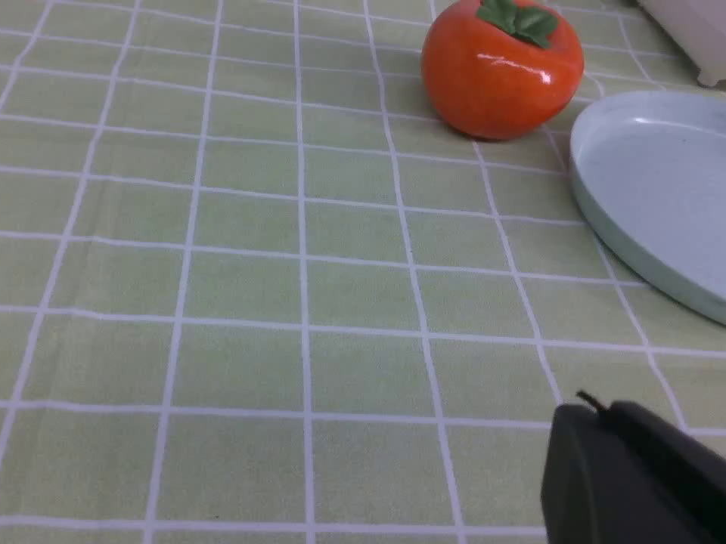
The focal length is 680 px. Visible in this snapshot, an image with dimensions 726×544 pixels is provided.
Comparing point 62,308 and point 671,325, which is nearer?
point 62,308

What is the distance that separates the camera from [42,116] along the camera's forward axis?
313 millimetres

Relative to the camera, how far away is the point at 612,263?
32.4 cm

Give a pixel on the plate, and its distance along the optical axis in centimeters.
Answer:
[697, 204], 36.8 centimeters

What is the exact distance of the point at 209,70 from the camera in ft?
1.215

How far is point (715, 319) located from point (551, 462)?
0.228m

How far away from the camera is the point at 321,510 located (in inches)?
8.17

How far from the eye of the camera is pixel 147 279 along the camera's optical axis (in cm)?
25.7

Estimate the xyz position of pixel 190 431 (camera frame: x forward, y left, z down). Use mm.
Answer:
(216, 55, 51)

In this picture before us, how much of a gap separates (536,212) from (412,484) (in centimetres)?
16.9

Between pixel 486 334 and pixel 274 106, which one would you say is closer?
pixel 486 334

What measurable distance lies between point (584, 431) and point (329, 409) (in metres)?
0.139

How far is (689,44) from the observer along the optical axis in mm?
478

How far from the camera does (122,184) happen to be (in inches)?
11.48

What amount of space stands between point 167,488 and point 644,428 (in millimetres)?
145

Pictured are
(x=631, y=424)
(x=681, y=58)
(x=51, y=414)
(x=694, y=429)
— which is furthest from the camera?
(x=681, y=58)

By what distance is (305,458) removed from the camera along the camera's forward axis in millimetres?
219

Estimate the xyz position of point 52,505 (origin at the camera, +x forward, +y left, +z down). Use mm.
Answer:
(190, 88, 66)
